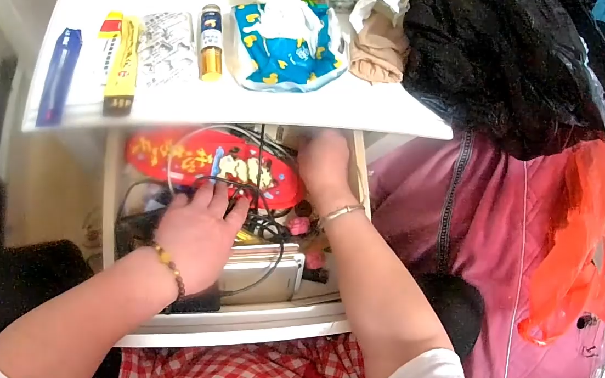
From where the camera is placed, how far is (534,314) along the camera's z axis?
0.28 metres

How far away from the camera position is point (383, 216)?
585mm

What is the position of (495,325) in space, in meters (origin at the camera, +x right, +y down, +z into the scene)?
(0.276, 0.180, 0.390)

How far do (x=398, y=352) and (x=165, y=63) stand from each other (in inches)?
13.69

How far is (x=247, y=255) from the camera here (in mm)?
409

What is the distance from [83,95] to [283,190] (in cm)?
27.7

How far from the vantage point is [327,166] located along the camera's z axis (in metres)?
0.41

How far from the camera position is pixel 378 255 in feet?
1.12

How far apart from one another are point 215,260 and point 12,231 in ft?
1.99

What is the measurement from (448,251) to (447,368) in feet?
0.80

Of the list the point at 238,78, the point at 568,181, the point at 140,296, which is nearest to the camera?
the point at 140,296

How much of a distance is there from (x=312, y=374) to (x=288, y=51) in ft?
1.24

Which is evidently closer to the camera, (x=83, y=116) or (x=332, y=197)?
(x=83, y=116)

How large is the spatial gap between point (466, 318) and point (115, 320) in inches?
17.64

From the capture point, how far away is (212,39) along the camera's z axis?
28.1 cm

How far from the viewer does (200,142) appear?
42.8 centimetres

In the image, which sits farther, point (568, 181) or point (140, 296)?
point (568, 181)

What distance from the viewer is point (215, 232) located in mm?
323

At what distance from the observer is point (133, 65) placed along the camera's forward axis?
261 mm

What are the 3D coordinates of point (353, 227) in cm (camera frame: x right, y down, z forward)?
(5.5, 4.1, 36.2)

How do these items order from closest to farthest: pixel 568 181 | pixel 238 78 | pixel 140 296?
pixel 140 296 → pixel 238 78 → pixel 568 181

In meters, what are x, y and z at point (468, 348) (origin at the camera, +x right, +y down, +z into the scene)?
(0.252, 0.225, 0.416)
